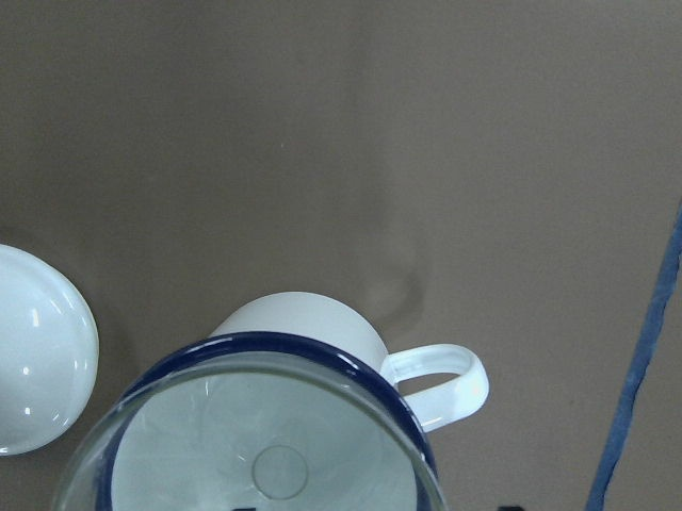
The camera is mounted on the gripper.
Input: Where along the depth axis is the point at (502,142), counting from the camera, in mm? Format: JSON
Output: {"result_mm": 236}
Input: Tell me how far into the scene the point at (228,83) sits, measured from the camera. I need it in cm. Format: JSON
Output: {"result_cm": 23.7}
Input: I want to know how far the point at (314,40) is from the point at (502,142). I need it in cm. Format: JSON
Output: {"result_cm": 10.1}
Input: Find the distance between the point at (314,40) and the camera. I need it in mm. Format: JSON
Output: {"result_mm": 233}
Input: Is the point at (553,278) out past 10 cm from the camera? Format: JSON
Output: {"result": true}
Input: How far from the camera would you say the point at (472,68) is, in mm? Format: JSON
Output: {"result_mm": 232}
